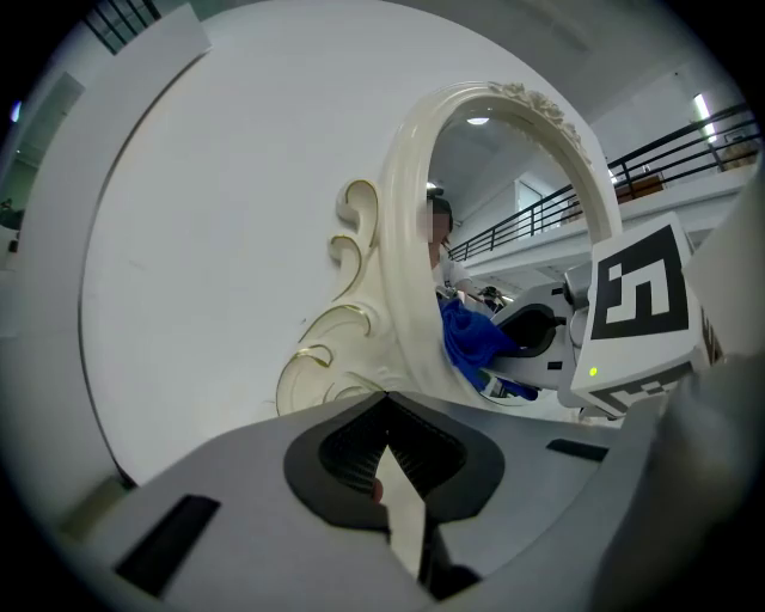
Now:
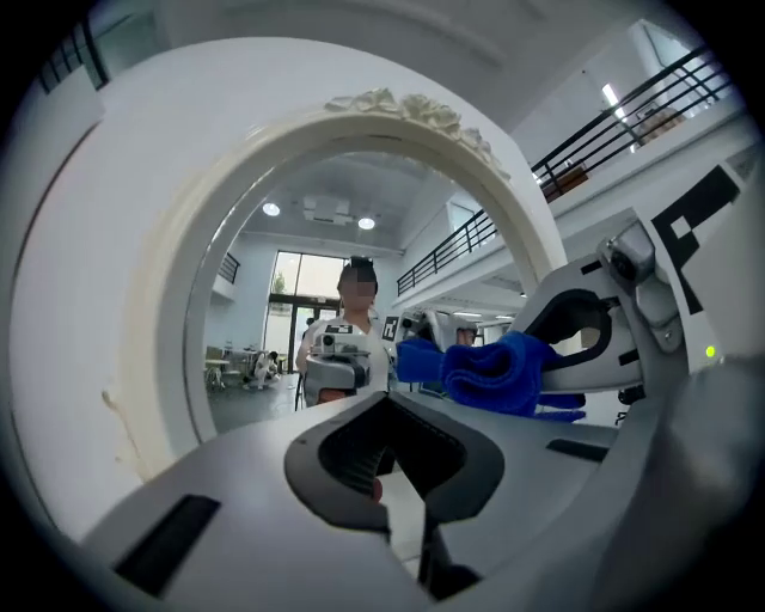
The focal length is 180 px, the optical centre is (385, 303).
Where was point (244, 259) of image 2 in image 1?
hidden
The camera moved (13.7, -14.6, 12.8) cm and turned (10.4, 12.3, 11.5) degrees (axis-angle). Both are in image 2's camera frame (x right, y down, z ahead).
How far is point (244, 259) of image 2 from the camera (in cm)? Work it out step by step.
Same point in image 1: hidden, so can't triangulate
Depth ≈ 501.4 cm
